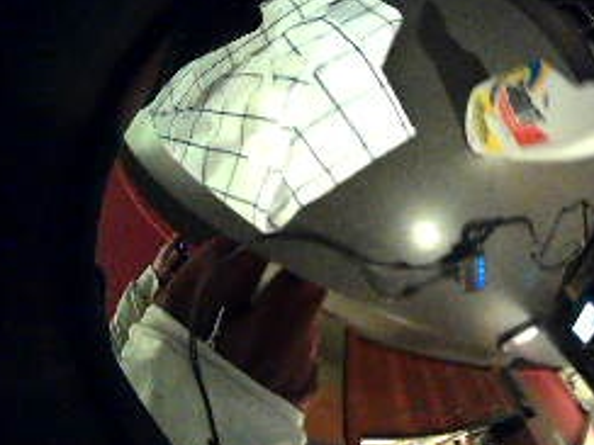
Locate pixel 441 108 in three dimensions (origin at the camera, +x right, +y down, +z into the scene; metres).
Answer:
(0.164, -0.161, 0.167)

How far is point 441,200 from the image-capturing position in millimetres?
200

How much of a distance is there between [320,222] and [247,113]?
187 millimetres

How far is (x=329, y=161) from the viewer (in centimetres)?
23.1

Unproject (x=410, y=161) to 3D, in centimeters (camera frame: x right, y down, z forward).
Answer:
(13.7, -8.5, 20.3)

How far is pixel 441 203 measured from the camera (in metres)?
0.201

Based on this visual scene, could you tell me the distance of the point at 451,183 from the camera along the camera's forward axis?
0.190 meters

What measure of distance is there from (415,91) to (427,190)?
138 mm

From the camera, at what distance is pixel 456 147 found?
174 millimetres

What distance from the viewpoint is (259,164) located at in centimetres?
26.0

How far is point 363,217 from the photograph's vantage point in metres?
0.246

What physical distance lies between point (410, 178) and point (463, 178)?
3.22 inches

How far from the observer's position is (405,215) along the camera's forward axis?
22.5 cm

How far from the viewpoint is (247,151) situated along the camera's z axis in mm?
261

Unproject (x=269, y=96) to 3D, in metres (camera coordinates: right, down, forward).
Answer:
(-0.051, -0.165, 0.228)
